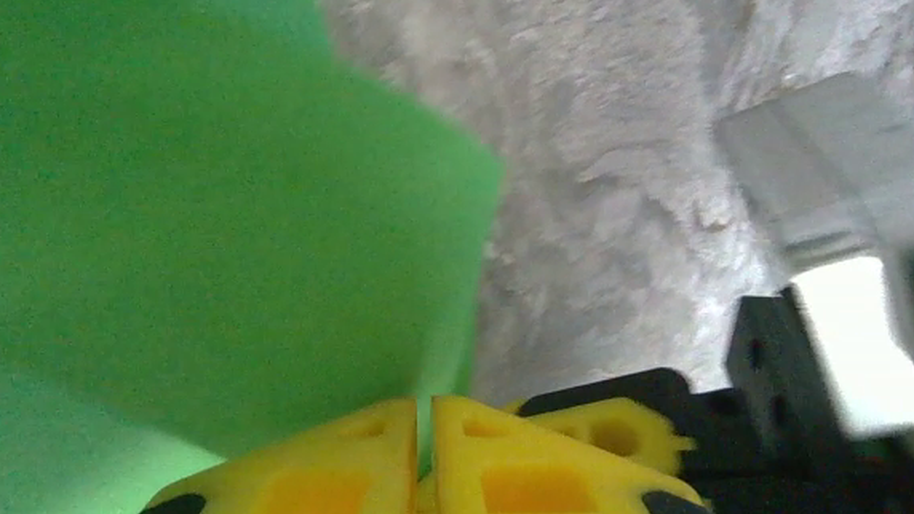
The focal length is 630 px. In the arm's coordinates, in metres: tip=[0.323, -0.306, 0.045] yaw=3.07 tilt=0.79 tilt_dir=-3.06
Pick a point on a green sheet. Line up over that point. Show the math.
Green sheet: pixel (206, 230)
Going straight down, the gripper lands at: (342, 377)
Error right in the image ≈ -0.019 m
Error up in the image ≈ 0.032 m
Image right, in the arm's axes = (cos(yaw), sin(yaw)) = (cos(3.07), sin(3.07)) = (-0.997, 0.072)
Image up, in the arm's axes = (-sin(yaw), cos(yaw)) = (-0.072, -0.997)
Move = error right * image right + error up * image up = -0.019 * (-0.997, 0.072) + 0.032 * (-0.072, -0.997) = (0.017, -0.033) m
Target = tip + move = (0.323, -0.306) + (0.017, -0.033) = (0.340, -0.339) m
Distance to move = sqrt(0.017^2 + (-0.033)^2) = 0.037 m
Lined up already (within 0.02 m)? 0.037 >= 0.02, so no
